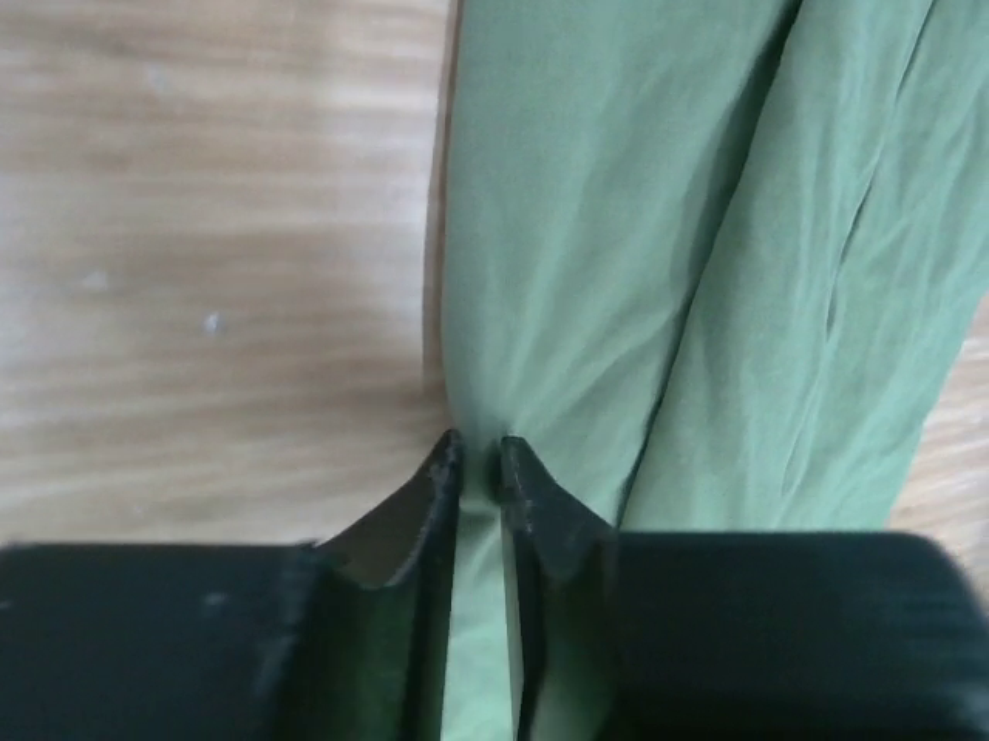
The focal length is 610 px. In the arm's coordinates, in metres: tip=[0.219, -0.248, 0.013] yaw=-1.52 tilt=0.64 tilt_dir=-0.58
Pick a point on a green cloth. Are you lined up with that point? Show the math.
Green cloth: pixel (716, 270)
Where the gripper would land if lowered straight down: (471, 436)
Gap right in the image: about 0.082 m
Gap up in the image: about 0.034 m
Image right, in the arm's axes = (cos(yaw), sin(yaw)) = (cos(-1.52), sin(-1.52)) = (0.051, -0.999)
Image up, in the arm's axes = (-sin(yaw), cos(yaw)) = (0.999, 0.051)
Move = gap right * image right + gap up * image up = 0.082 * (0.051, -0.999) + 0.034 * (0.999, 0.051) = (0.038, -0.080) m
Goal = tip + move = (0.219, -0.248) + (0.038, -0.080) = (0.257, -0.328) m
Length of the move = sqrt(0.038^2 + (-0.080)^2) = 0.089 m
Lined up (within 0.02 m)? 0.089 >= 0.02, so no
